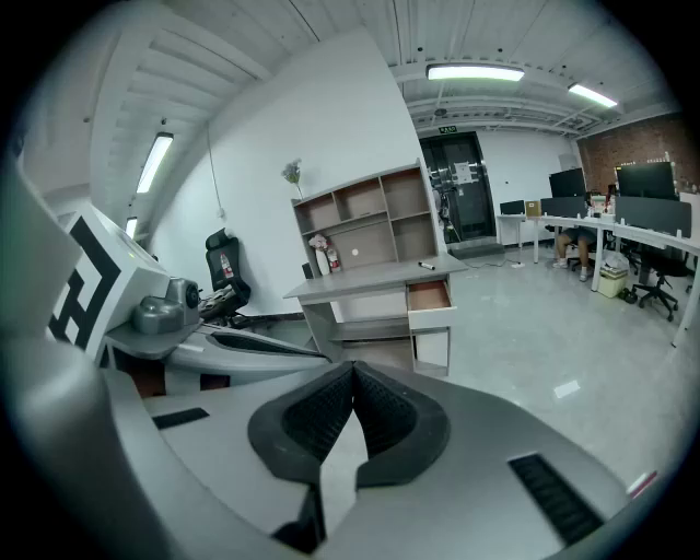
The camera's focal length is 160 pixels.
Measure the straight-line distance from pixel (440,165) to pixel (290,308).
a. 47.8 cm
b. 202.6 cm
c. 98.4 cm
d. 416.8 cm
d
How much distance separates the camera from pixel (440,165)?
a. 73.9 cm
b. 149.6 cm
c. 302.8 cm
c
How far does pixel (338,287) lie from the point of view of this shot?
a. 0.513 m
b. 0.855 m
b
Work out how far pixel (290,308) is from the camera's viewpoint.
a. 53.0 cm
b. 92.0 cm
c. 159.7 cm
c
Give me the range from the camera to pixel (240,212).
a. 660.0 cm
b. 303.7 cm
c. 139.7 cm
c
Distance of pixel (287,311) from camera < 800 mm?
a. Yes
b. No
b
